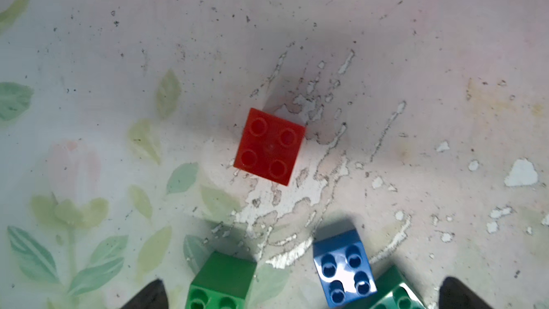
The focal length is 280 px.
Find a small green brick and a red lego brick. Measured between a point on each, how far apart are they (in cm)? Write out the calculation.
Small green brick: pixel (222, 282), depth ≈ 16.4 cm
Red lego brick: pixel (272, 139), depth ≈ 14.8 cm
Difference across the image ≈ 8.5 cm
Depth difference = 16.4 - 14.8 = 1.6 cm
Distance = sqrt(difference across the image^2 + depth difference^2) = sqrt(8.5^2 + 1.6^2) = 8.6 cm
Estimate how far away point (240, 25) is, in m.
0.183
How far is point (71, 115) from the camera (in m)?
0.189
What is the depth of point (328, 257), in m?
0.170
